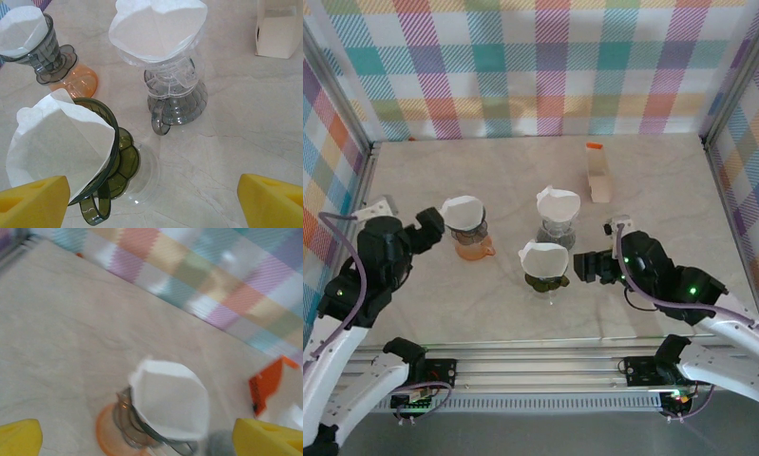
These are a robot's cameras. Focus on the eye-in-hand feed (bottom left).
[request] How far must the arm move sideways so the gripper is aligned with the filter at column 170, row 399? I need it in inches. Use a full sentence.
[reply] To be in line with the filter at column 170, row 399, the fingertips should slide 1.8in to the right.
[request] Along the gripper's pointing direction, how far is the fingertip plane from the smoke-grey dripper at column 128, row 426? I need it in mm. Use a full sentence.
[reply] Along the tool axis, the smoke-grey dripper at column 128, row 426 sits beyond the tool tip by 143mm.
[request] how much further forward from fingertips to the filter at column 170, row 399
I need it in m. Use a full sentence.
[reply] The forward distance from the fingertips along the tool axis to the filter at column 170, row 399 is 0.145m.
